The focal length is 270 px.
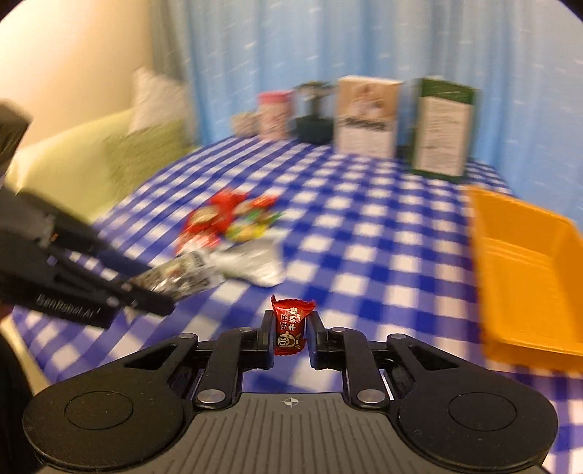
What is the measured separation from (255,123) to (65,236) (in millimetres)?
692

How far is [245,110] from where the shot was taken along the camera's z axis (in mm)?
1092

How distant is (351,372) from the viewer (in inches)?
2.66

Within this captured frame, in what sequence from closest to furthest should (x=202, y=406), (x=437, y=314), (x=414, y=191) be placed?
(x=202, y=406) → (x=437, y=314) → (x=414, y=191)

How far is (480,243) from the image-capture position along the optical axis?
0.717 feet

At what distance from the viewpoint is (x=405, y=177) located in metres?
0.480

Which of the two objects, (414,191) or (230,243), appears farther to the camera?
(414,191)

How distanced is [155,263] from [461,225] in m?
0.428

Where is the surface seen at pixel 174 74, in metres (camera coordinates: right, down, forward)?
(-0.684, -1.060, 1.277)

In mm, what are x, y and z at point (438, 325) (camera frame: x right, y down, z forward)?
(139, 69, 223)

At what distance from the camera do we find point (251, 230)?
34.1 cm

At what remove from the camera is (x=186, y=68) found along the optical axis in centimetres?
114.5

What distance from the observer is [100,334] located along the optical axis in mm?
222

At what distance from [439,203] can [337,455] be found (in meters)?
0.451

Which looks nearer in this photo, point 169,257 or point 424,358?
point 424,358

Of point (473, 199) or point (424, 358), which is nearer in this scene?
point (424, 358)

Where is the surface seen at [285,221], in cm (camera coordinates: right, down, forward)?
(-0.6, -4.1, 37.3)

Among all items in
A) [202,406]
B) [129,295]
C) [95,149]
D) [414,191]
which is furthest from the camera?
[95,149]

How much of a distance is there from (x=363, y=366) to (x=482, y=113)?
839 mm

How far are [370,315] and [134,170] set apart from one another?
124.1 centimetres

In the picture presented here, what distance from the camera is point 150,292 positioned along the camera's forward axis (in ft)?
0.514

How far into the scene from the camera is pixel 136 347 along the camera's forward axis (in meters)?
0.215

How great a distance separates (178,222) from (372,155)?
443 millimetres
